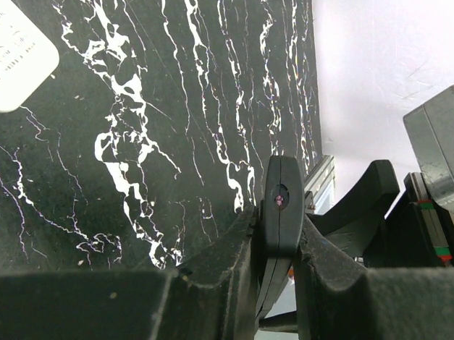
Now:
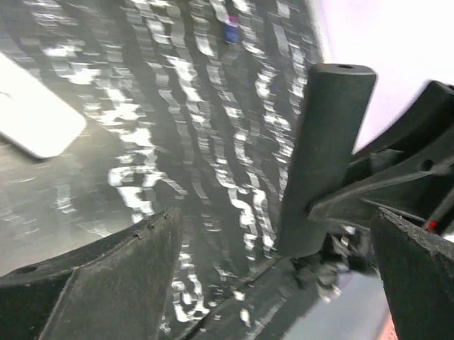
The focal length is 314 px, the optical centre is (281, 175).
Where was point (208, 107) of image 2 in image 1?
[209, 55]
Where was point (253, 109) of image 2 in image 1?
[251, 65]
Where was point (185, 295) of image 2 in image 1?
hidden
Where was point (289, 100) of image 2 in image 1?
[284, 62]
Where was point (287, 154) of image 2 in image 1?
[277, 125]
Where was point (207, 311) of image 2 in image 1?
hidden
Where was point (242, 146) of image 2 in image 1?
[238, 111]
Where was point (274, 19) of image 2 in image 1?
out of view
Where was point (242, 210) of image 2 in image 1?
[233, 191]
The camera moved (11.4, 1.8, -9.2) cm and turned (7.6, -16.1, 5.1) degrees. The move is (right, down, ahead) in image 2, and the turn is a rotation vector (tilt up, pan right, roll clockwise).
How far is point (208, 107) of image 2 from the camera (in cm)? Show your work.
Same point in image 1: (209, 55)
Lens distortion: small
With the camera's turn undone = (209, 55) rotated by (-7.6, 16.1, -5.1) degrees = (292, 106)
Shift in x = 292 - 208 = 84 px
Pixels from centre = 292 - 281 = 11 px
Depth = (focal length × move right - pixels from centre × move ahead) / shift = (314 × 11.4 - 11 × (-9.2)) / 84 = (3579.6 - (-101.2)) / 84 = 3680.8 / 84 = 43.8 cm
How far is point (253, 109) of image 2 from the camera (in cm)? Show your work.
Same point in image 1: (251, 65)
Lens distortion: small
With the camera's turn undone = (251, 65) rotated by (-7.6, 16.1, -5.1) degrees = (332, 108)
Shift in x = 332 - 253 = 79 px
Pixels from centre = 332 - 281 = 51 px
Depth = (focal length × move right - pixels from centre × move ahead) / shift = (314 × 11.4 - 51 × (-9.2)) / 79 = (3579.6 - (-469.2)) / 79 = 4048.8 / 79 = 51.3 cm
